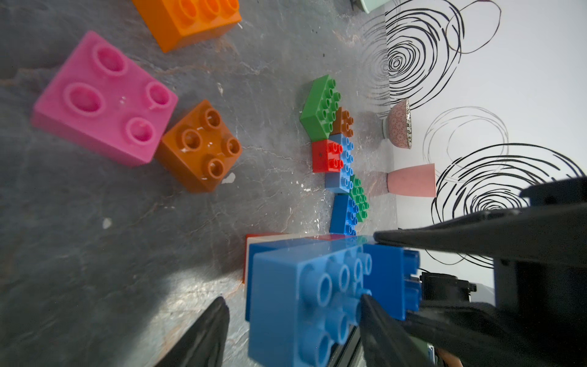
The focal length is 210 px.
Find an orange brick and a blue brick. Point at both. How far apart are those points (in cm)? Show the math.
Orange brick: pixel (198, 152), depth ≈ 9.7 cm
Blue brick: pixel (308, 288), depth ≈ 6.1 cm
Difference across the image ≈ 6.6 cm
Depth difference = 9.7 − 6.1 = 3.6 cm
Distance = √(difference across the image² + depth difference²) = √(6.6² + 3.6²) = 7.5 cm
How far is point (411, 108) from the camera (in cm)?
65.4
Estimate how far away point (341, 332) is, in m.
0.07
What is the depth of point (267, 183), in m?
0.16
